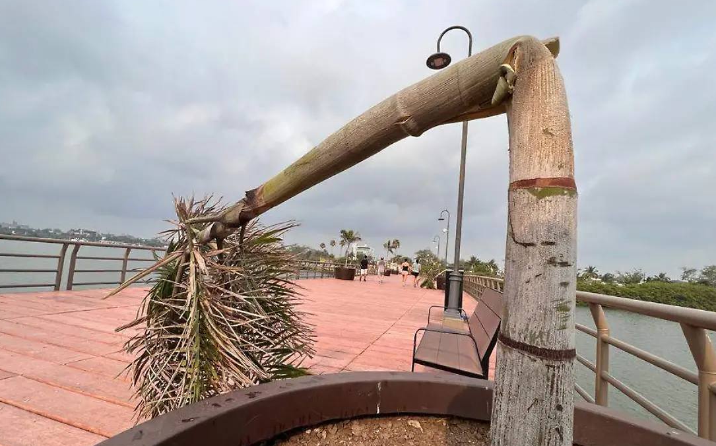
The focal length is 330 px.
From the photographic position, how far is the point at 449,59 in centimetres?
621

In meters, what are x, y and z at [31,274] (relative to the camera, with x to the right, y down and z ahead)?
(-5.50, 0.88, 5.78)

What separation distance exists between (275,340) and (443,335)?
2.23 metres

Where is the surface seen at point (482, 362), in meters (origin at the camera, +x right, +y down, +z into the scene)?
(0.77, 0.87, 2.00)

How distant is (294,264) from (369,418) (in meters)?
0.73

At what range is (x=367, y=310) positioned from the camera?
6.31m

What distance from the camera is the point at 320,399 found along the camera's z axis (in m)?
1.03

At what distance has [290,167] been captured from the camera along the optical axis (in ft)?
3.23

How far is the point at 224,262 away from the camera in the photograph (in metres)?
1.31

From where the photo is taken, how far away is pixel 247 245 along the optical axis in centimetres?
142

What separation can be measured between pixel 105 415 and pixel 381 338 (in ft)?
8.91

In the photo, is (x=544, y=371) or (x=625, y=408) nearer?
(x=544, y=371)

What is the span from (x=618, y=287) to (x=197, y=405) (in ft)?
23.3

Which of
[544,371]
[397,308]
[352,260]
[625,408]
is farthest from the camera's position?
[352,260]

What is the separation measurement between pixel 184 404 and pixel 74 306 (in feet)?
17.2

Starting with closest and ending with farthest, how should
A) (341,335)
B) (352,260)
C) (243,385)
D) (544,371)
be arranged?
(544,371) < (243,385) < (341,335) < (352,260)

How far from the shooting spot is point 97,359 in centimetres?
271

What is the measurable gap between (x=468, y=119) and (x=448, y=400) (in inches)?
35.9

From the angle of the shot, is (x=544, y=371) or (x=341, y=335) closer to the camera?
(x=544, y=371)

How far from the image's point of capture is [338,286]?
12.0m

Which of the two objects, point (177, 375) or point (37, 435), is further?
point (37, 435)

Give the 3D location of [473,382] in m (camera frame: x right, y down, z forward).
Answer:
(0.41, 0.56, 1.13)

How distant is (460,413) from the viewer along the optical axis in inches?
43.2
